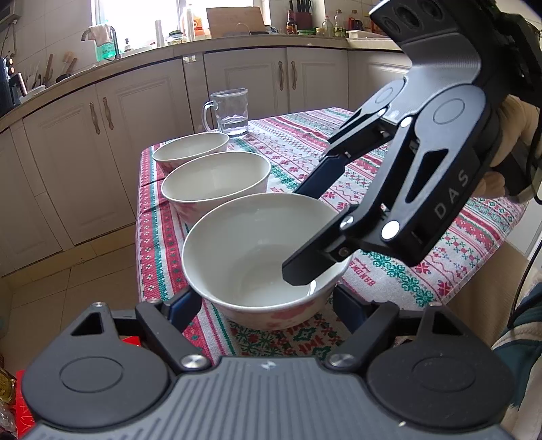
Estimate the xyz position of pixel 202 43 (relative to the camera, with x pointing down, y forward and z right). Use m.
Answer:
(-0.723, 0.768, -0.260)

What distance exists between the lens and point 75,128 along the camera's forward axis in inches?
28.98

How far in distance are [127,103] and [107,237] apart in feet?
2.071

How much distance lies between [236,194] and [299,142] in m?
0.287

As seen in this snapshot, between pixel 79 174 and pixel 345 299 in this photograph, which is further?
pixel 79 174

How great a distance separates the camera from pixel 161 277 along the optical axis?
20.6 centimetres

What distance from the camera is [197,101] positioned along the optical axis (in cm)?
93.1

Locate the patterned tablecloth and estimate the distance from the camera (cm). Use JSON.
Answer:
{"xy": [372, 270], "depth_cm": 19.2}

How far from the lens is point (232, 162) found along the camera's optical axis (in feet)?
0.933

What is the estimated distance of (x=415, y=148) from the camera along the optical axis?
9.9 cm

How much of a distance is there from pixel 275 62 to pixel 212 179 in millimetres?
970

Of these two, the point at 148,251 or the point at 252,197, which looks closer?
the point at 252,197

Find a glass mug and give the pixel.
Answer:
[230, 112]

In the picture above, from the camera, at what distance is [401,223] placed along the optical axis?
0.248 ft

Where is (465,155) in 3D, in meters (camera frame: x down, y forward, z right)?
(-0.025, 0.064, 0.068)

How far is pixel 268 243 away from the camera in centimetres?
19.2

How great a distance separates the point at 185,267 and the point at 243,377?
0.320 feet

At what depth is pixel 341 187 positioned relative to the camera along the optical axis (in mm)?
303

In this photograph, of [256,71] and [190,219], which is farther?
[256,71]
